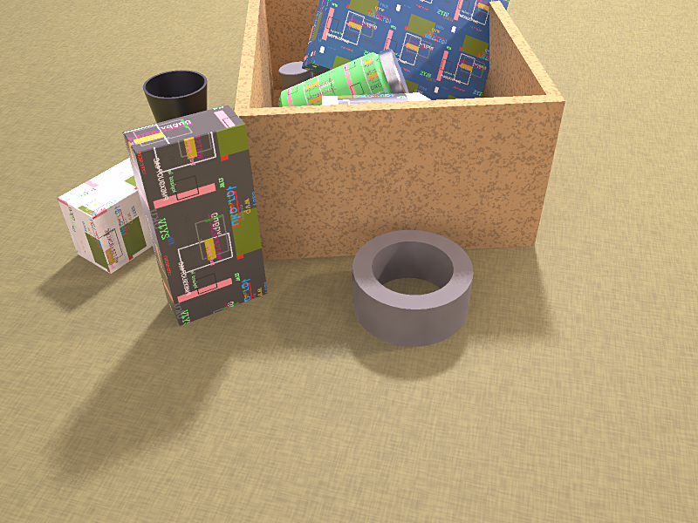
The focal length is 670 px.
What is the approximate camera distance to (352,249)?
0.71m

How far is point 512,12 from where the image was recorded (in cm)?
122.6

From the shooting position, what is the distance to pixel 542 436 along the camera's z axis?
541 millimetres

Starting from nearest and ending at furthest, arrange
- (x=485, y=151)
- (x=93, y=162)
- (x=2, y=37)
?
(x=485, y=151) < (x=93, y=162) < (x=2, y=37)

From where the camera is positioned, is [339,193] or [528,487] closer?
[528,487]

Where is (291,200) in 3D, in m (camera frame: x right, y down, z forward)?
(-0.056, -0.060, 0.664)

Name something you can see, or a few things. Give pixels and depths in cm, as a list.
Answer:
- box (107,218): 66.6 cm

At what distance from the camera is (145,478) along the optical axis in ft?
1.70

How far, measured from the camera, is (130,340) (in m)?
0.63

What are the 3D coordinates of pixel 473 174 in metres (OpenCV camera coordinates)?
(0.121, -0.085, 0.658)

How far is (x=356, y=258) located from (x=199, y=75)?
0.38 meters

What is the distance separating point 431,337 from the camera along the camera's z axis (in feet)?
2.01

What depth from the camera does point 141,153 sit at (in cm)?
51.8

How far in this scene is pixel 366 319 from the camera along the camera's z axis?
0.62 m

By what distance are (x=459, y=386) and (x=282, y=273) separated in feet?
0.73

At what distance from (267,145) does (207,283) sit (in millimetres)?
140

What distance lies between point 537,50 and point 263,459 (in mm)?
849

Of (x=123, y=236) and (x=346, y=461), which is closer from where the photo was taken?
(x=346, y=461)
